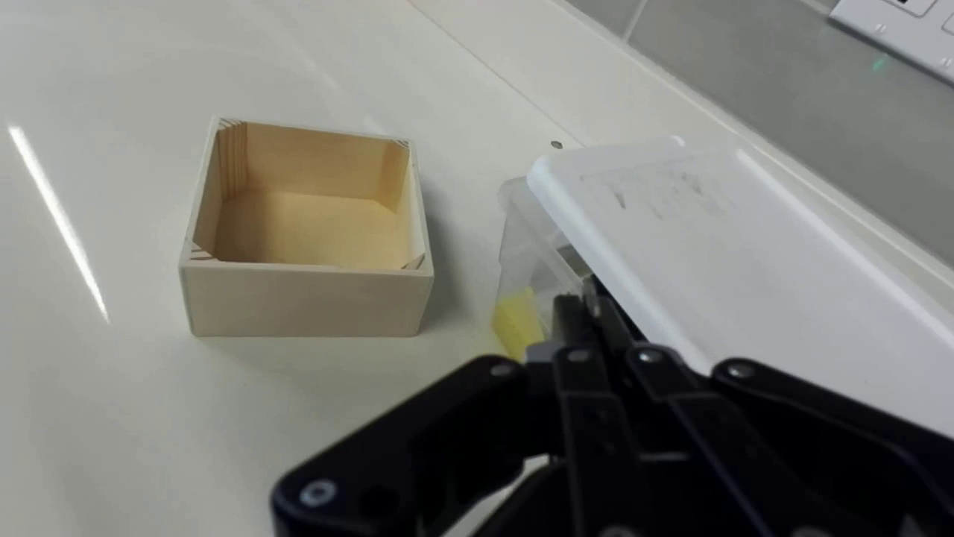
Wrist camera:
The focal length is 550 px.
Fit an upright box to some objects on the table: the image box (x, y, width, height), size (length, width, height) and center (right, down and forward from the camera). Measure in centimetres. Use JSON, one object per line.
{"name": "wooden box", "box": [179, 119, 254, 217], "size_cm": [13.5, 13.2, 6.1], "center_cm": [-10.4, -2.6, 35.2]}

